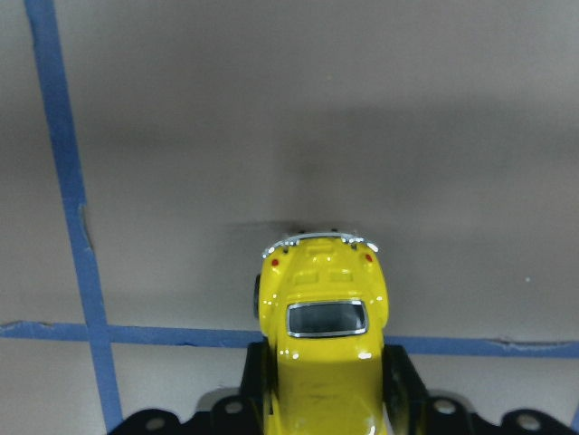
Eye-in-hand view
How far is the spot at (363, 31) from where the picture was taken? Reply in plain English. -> Roughly 0.144m from the viewpoint.
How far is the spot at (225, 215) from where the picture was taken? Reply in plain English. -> Roughly 0.172m from the viewpoint.
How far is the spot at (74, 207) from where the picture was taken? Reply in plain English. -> Roughly 0.173m from the viewpoint.
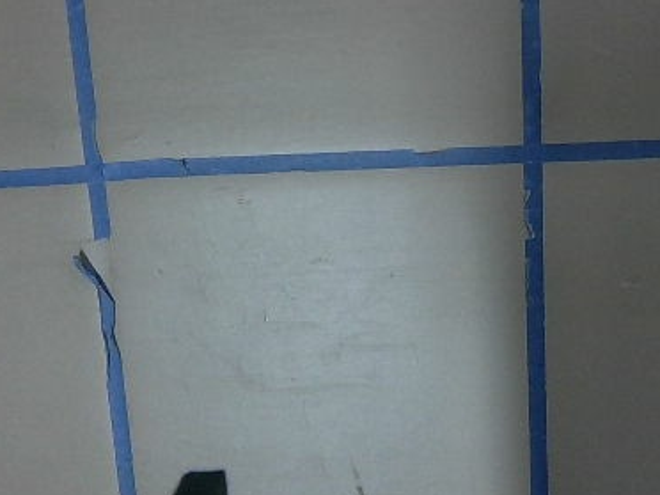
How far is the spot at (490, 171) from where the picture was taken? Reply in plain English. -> Roughly 0.436m from the viewpoint.
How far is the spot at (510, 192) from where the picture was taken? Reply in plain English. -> Roughly 0.437m from the viewpoint.
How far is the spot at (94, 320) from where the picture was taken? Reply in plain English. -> Roughly 0.489m from the viewpoint.
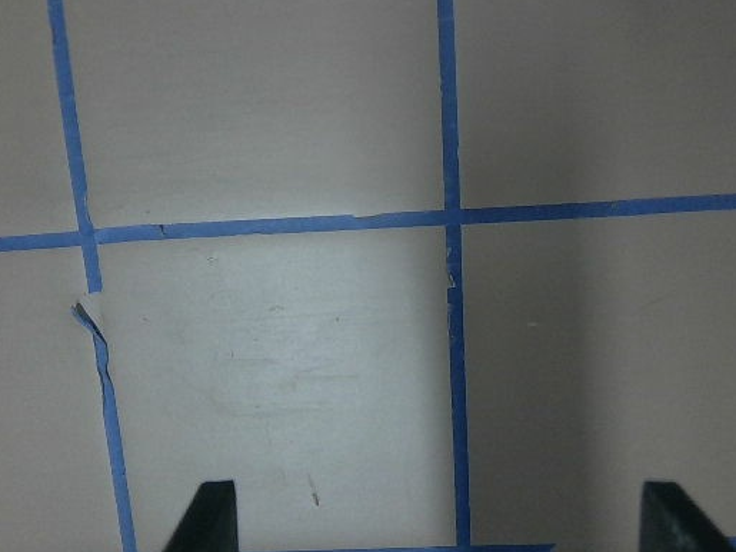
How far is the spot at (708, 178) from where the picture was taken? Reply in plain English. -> Roughly 0.410m from the viewpoint.
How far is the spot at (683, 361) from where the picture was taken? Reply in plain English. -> Roughly 0.436m from the viewpoint.
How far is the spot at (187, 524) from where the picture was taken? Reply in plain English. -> Roughly 0.128m from the viewpoint.
